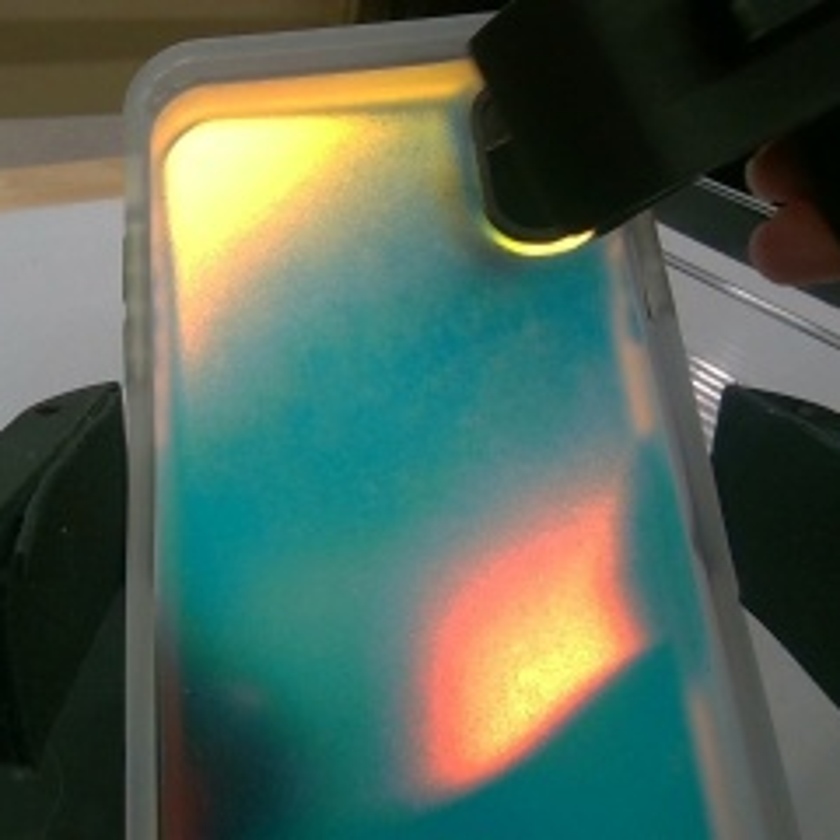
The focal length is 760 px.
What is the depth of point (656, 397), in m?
0.09
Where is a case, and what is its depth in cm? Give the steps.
Location: (421, 526)
Endpoints: (132, 430), (695, 426)
Span in the image = sqrt((695 - 132)^2 + (430 - 426)^2) = 563 px
Actual span: about 6.4 cm
Depth = focal length * actual span / span in the image = 760 * 6.4 / 563 = 8.6 cm
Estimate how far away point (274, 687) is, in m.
0.08
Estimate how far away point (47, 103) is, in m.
1.42
